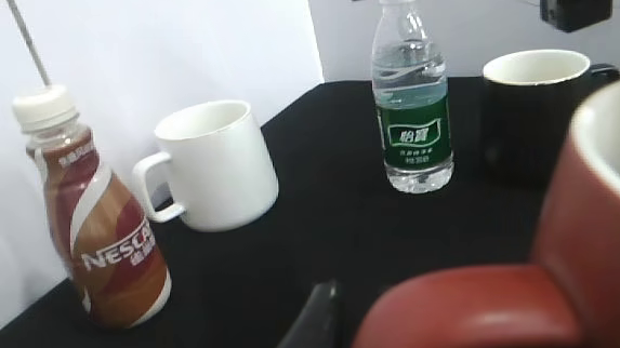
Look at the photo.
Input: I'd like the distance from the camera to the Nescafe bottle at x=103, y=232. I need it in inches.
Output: 13.3 in
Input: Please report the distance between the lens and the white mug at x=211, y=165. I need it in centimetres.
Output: 43.9 cm
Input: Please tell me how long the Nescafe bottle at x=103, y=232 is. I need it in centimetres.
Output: 16.1 cm
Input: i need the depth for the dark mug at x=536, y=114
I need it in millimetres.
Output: 415 mm
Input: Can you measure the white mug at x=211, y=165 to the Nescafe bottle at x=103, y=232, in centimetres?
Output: 11.9 cm
